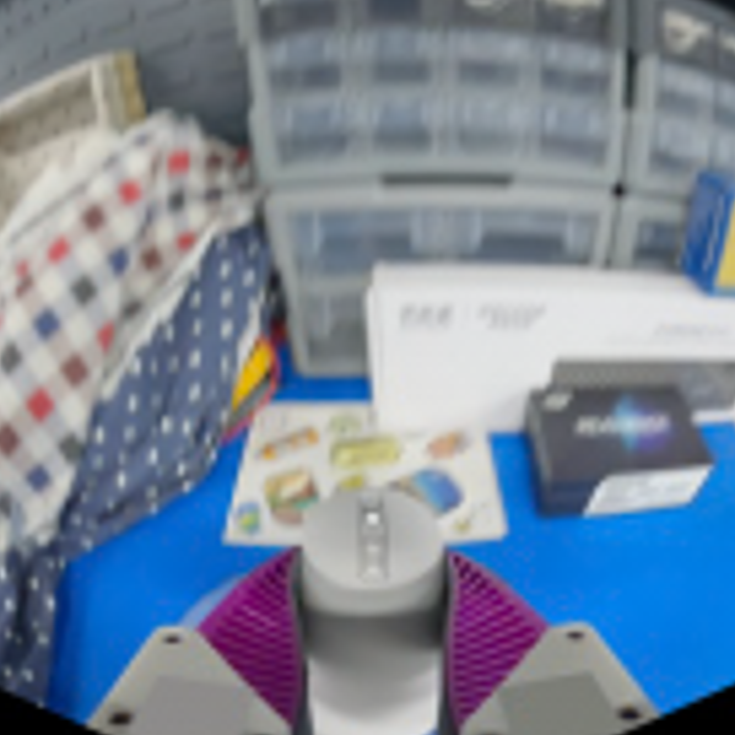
Less than 180 mm from the camera: is that where the spot at pixel x=121, y=656 is? Yes or no?
Answer:
no
Range to the spot at pixel x=472, y=364, in mm?
Answer:
356 mm
Give the 3D distance separating the spot at pixel x=716, y=586 and the spot at pixel x=132, y=570. Use mm.
Answer:
450 mm
Which is the more distant of the spot at pixel x=672, y=613 and the spot at pixel x=132, y=570?
Answer:
the spot at pixel x=132, y=570
